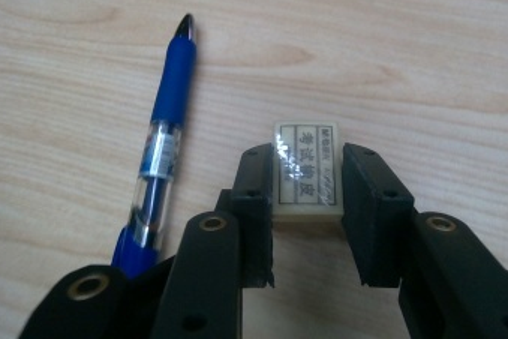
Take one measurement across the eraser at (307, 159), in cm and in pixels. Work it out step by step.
True span ≈ 2.9 cm
Edges: (307, 122), (307, 221)
Span in pixels = 221 - 122 = 99 px
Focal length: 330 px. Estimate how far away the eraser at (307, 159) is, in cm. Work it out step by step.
Depth = focal length * true span / span in pixels = 330 * 2.9 / 99 = 9.7 cm
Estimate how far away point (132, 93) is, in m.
0.133
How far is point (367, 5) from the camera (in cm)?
14.6
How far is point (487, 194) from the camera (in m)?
0.111
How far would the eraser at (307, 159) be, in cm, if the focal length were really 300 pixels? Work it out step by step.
Depth = focal length * true span / span in pixels = 300 * 2.9 / 99 = 8.8 cm
